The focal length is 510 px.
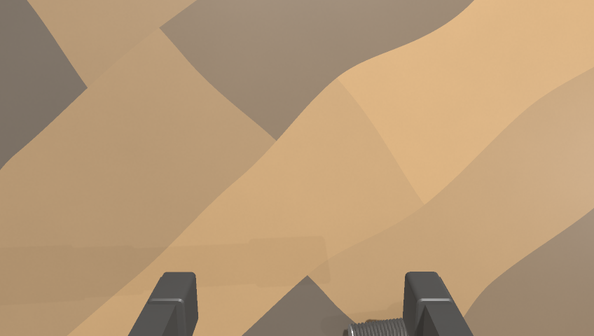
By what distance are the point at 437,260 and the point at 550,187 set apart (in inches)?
1.97

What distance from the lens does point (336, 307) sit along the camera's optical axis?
185 millimetres

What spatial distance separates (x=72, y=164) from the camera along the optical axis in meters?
0.168

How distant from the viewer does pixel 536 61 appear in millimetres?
182

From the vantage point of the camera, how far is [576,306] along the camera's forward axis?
0.196 metres

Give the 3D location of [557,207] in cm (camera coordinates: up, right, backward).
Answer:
(-1.5, 9.7, -19.0)

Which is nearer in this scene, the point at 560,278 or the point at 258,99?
the point at 258,99

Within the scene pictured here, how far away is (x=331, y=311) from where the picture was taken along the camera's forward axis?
185 millimetres

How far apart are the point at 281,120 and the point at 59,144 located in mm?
73

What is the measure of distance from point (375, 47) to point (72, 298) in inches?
5.30

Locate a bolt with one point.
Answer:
(379, 328)

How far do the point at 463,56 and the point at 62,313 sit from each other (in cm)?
16.5

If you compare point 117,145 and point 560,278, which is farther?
point 560,278

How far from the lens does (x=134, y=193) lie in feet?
0.563

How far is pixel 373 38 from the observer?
174 millimetres

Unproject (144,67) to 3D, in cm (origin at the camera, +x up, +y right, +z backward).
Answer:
(3.3, -5.0, -16.7)

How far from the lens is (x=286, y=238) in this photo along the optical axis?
0.589 ft
